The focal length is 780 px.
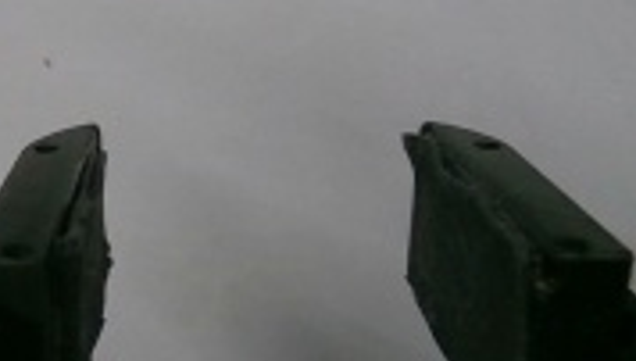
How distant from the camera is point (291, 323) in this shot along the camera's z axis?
0.453 ft

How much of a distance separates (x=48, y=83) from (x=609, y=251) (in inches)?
4.73

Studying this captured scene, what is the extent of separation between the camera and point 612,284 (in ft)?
0.24

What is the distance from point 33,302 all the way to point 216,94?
0.09m

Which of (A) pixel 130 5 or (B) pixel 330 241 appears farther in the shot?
(A) pixel 130 5

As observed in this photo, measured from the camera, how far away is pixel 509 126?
6.10 inches

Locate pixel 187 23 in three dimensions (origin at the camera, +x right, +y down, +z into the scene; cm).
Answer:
(-2.8, -3.4, 16.4)

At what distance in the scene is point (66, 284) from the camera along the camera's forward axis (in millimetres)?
72

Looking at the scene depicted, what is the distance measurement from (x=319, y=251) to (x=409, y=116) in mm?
33

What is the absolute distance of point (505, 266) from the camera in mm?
78

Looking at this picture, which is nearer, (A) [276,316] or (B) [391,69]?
(A) [276,316]

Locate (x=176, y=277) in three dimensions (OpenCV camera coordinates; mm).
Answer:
(-26, 18, 141)

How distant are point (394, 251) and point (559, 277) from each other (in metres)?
0.07

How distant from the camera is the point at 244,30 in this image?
16.3cm

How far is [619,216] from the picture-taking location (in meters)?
0.15

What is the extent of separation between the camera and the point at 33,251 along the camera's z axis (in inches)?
2.70

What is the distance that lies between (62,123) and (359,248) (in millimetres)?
64

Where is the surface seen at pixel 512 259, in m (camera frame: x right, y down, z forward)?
(0.017, 0.007, 0.076)

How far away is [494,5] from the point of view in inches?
6.57

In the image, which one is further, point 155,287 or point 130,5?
point 130,5
